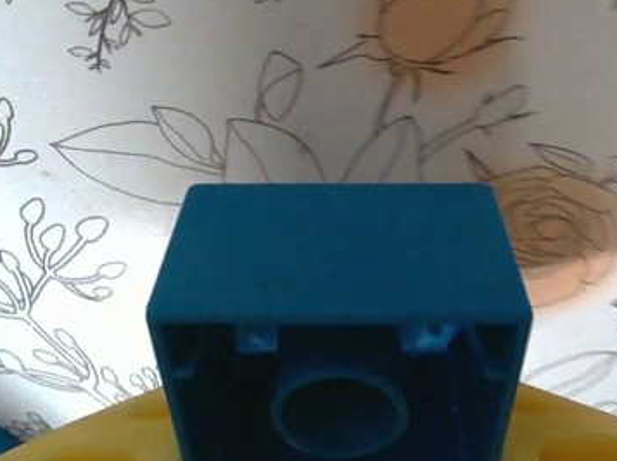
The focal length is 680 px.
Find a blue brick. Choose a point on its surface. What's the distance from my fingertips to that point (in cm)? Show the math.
Where the fingertips would meet: at (336, 410), depth ≈ 9.3 cm
Blue brick: at (344, 282), depth ≈ 6.0 cm
Forward = object depth - fingertip depth = 6.0 - 9.3 = -3.3 cm
Right of the fingertips ≈ 0.0 cm
Down from the fingertips ≈ -2.4 cm
Straight-line distance = √(forward² + right² + down²) = √((-3.3)² + 0.0² + (-2.4)²) = 4.1 cm
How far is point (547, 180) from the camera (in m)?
0.097
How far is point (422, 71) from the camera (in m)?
0.091
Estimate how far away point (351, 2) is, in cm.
8.7
